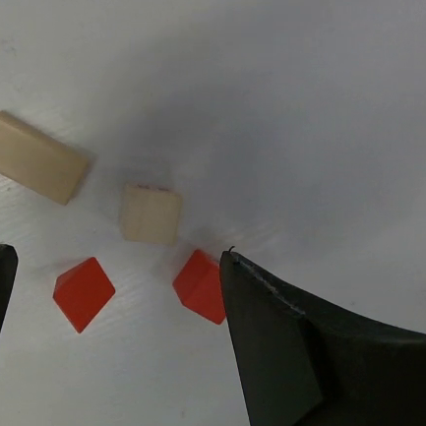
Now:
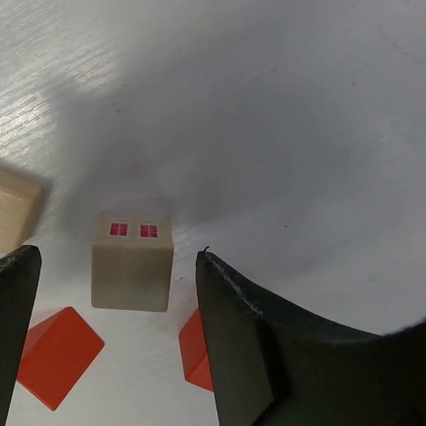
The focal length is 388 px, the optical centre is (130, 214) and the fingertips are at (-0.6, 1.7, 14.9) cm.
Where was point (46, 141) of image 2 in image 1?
[96, 127]
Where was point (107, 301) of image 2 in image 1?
[133, 236]
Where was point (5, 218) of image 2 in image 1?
[64, 177]
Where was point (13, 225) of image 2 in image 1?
[69, 183]
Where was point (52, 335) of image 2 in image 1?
[80, 276]
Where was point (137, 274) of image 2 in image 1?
[155, 218]
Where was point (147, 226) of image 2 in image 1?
[162, 188]
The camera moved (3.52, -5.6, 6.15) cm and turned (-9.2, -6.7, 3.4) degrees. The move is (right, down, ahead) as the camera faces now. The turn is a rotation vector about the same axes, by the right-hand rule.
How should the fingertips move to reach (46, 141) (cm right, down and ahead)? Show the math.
Match in image 1: (96, 127)
Lens distortion: small
With the camera's turn undone = (96, 127) rotated by (9.2, 6.7, -3.4) degrees = (134, 60)
Parallax in x = 134 - 46 = 88 px
Pixels from centre = 134 - 130 = 4 px
Depth = (focal length * move right - pixels from centre * move ahead) / parallax = (388 * 3.52 - 4 * 6.15) / 88 = (1365.76 - 24.6) / 88 = 1341.16 / 88 = 15.2 cm
Right of the camera = (x - centre x) * depth / focal length = (46 - 130) * 15.2 / 388 = -3.3 cm
Down from the camera = (y - centre y) * depth / focal length = (141 - 214) * 15.2 / 388 = -2.9 cm
From the fingertips = (right, down, depth) - fingertips = (-3.3, -2.9, 15.2) - (-0.6, 1.7, 14.9) = (-2.7, -4.6, 0.3) cm
Between the fingers? no
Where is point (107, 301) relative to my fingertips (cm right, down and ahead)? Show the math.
Match in image 1: (133, 236)
Lens distortion: small
With the camera's turn undone = (133, 236) rotated by (9.2, 6.7, -3.4) degrees = (178, 172)
Parallax in y = 172 - 301 = -129 px
Pixels from centre = 172 - 214 = -42 px
Depth = (focal length * move down - pixels from centre * move ahead) / parallax = (388 * (-5.6) - (-42) * 6.15) / (-129) = (-2172.8 - (-258.3)) / (-129) = -1914.5 / (-129) = 14.8 cm
Right of the camera = (x - centre x) * depth / focal length = (107 - 130) * 14.8 / 388 = -0.9 cm
Down from the camera = (y - centre y) * depth / focal length = (301 - 214) * 14.8 / 388 = 3.3 cm
From the fingertips = (right, down, depth) - fingertips = (-0.9, 3.3, 14.8) - (-0.6, 1.7, 14.9) = (-0.3, 1.6, -0.1) cm
Between the fingers? yes
